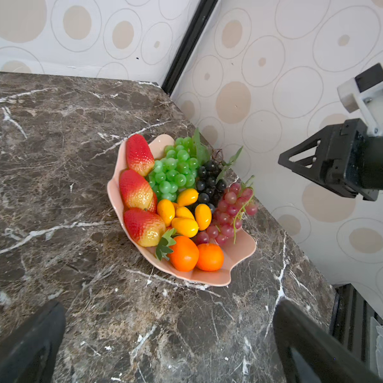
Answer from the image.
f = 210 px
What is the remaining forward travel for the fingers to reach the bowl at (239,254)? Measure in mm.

190 millimeters.

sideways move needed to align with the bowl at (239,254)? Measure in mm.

Right: 111 millimeters.

